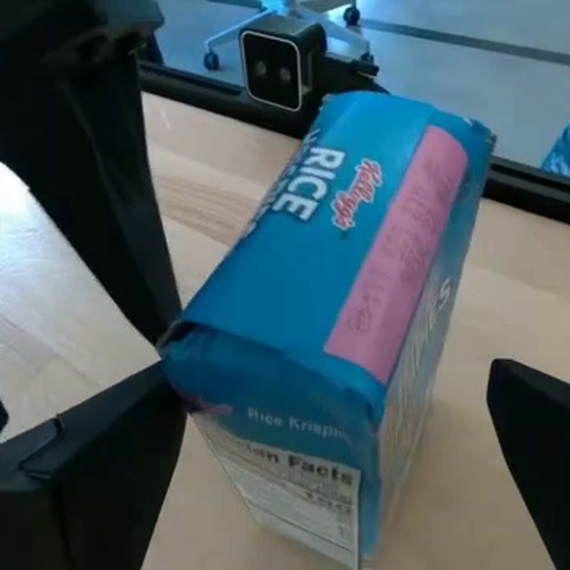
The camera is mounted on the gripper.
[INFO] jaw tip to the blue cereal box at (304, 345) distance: 4.1 centimeters.
